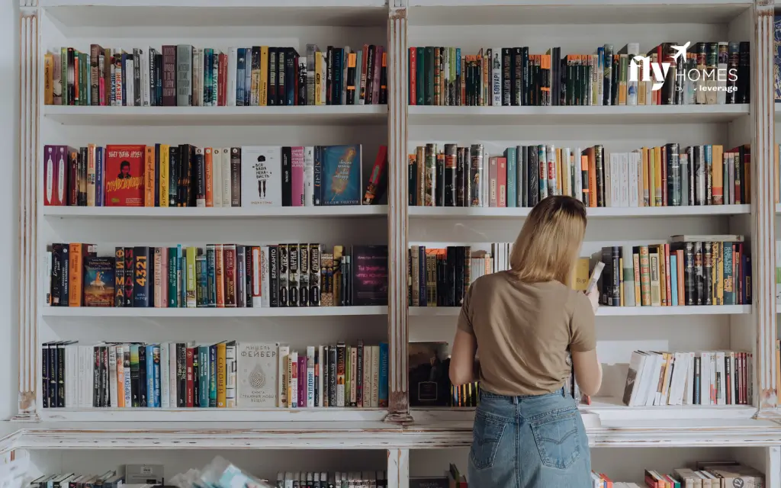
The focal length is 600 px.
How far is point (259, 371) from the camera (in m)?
2.357
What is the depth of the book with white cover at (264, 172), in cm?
237.3
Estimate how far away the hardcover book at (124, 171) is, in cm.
237.9
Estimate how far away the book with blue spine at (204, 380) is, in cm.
233.8
